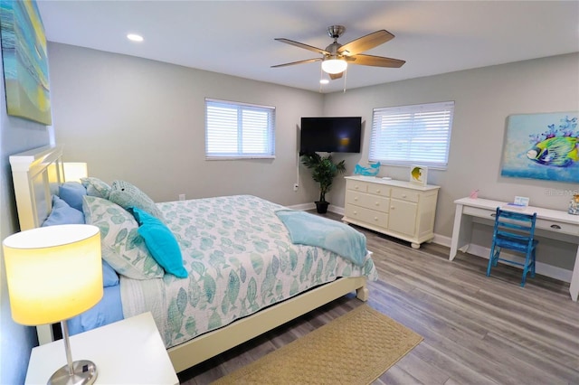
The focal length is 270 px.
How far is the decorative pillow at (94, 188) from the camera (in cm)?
187.7
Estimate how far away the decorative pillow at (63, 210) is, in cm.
157.6
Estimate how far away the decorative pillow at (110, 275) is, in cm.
142.3
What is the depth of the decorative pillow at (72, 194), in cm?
203.3
